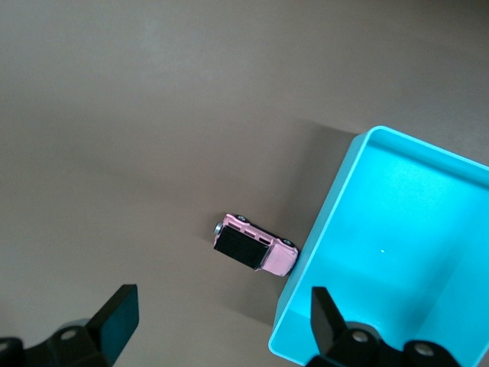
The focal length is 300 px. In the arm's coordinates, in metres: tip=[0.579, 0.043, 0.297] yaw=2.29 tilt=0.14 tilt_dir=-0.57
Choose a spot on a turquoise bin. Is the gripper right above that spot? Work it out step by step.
Turquoise bin: pixel (396, 246)
Where the gripper would land: (262, 193)
Offset right in the image ≈ 0.202 m
Offset up in the image ≈ -0.080 m
Image right, in the arm's axes = (cos(yaw), sin(yaw)) = (cos(2.29), sin(2.29)) = (-0.659, 0.752)
Image up, in the arm's axes = (-sin(yaw), cos(yaw)) = (-0.752, -0.659)
Move = offset right × image right + offset up × image up = 0.202 × (-0.659, 0.752) + (-0.080) × (-0.752, -0.659) = (-0.073, 0.205) m
New position = tip + move = (0.579, 0.043) + (-0.073, 0.205) = (0.506, 0.248) m
Length of the move = √((-0.073)² + 0.205²) = 0.218 m
Lined up (within 0.02 m)? 0.218 ≥ 0.02, so no
